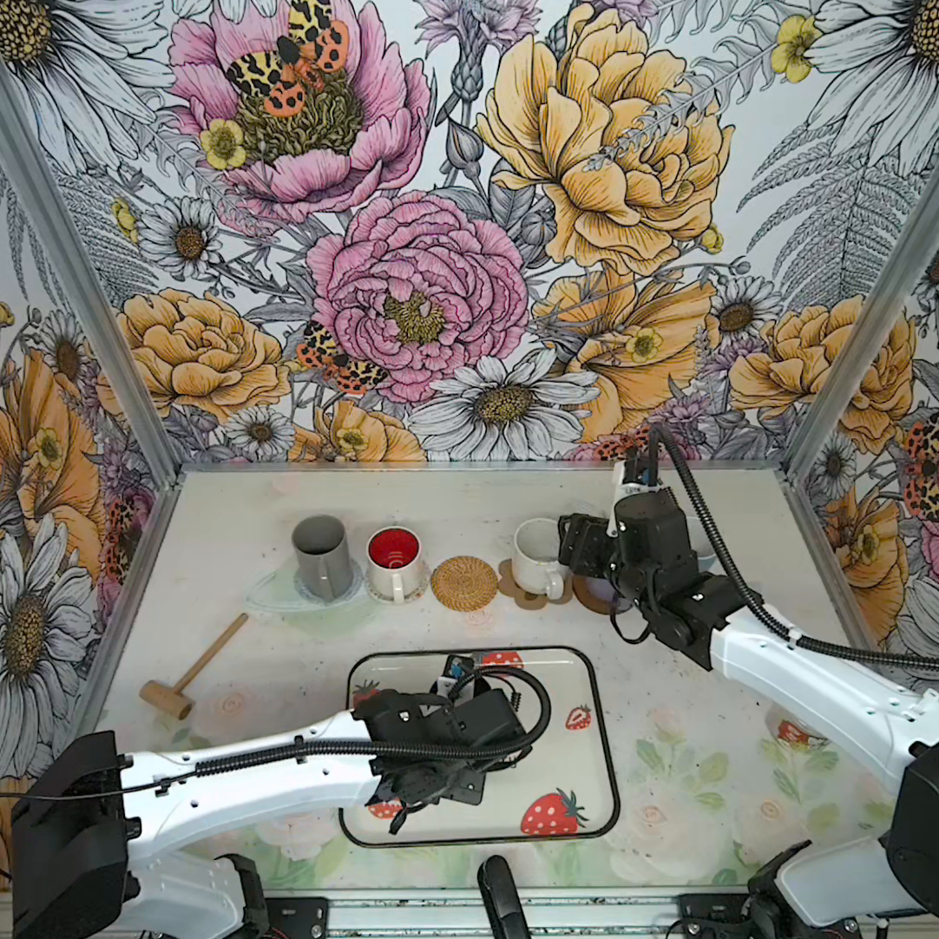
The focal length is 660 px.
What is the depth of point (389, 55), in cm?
79.4
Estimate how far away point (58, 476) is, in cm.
94.6
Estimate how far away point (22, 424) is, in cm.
86.1
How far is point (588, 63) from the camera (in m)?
0.802
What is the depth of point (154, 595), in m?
1.057
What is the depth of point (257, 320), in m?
1.057
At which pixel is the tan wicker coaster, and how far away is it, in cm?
(465, 584), 107.1 cm
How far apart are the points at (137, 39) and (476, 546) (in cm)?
82.0
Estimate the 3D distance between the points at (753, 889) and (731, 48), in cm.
96.2
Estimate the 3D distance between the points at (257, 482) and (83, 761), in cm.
84.7
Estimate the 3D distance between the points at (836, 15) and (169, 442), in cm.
117.6
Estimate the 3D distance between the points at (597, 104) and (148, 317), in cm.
72.9
